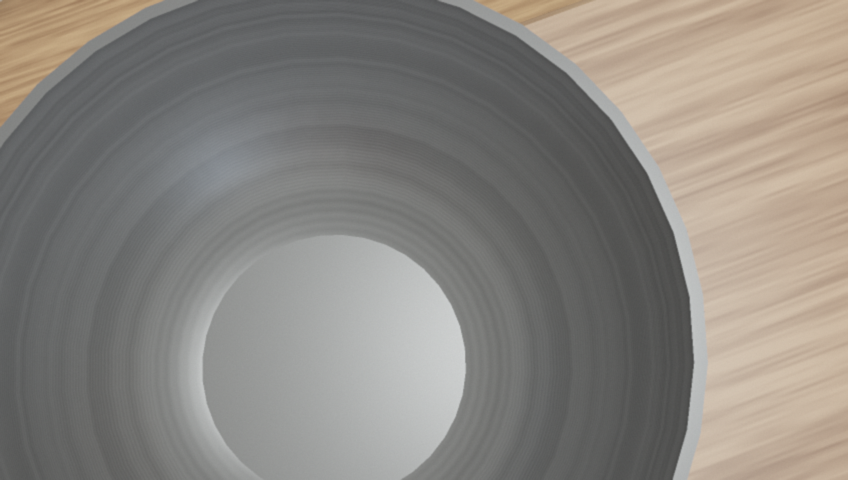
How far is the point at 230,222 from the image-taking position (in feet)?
1.186

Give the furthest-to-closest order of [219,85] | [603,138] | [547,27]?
[547,27] → [219,85] → [603,138]

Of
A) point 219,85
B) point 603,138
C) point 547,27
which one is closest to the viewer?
point 603,138

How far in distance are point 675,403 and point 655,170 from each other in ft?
0.174

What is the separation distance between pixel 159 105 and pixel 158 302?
5.5 centimetres

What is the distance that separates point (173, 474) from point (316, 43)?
0.388ft

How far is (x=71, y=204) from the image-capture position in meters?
0.334

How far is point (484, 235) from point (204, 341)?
81 mm

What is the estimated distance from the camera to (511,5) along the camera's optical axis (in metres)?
1.288

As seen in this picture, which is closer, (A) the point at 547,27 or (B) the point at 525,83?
(B) the point at 525,83

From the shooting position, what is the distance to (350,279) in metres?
0.362

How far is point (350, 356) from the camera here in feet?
1.175

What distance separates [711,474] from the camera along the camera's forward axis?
1.167ft

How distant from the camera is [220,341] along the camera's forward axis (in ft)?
1.178

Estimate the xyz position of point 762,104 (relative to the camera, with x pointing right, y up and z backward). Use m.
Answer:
(0.095, 0.038, -0.373)

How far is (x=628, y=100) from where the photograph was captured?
37.3 cm

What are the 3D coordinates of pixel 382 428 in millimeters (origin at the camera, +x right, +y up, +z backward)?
(-11, -50, -355)

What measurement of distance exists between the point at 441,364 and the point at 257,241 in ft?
0.198

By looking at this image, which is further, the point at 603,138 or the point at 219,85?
the point at 219,85

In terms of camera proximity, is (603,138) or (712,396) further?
(712,396)

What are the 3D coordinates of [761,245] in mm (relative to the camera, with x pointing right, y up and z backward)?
(93, -2, -366)

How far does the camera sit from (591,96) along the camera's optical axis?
30.5 cm

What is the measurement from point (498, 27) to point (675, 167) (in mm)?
86
